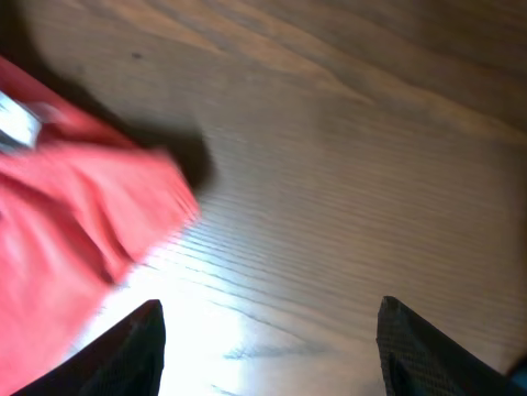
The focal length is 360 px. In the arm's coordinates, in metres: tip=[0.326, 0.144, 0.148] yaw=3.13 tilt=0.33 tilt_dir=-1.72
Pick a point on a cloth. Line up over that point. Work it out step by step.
Cloth: pixel (44, 218)
Where the gripper would land: (259, 222)
Gap right in the image ≈ -0.145 m
Gap up in the image ≈ 0.003 m
Image right, in the arm's axes = (cos(yaw), sin(yaw)) = (cos(3.13), sin(3.13)) = (-1.000, 0.012)
Image up, in the arm's axes = (-sin(yaw), cos(yaw)) = (-0.012, -1.000)
Move = gap right · image right + gap up · image up = -0.145 · (-1.000, 0.012) + 0.003 · (-0.012, -1.000) = (0.145, -0.005) m
Target = tip + move = (0.326, 0.144) + (0.145, -0.005) = (0.471, 0.139) m
Length of the move = √(0.145² + (-0.005)²) = 0.145 m
Already lined up (within 0.02 m)? 0.145 ≥ 0.02, so no
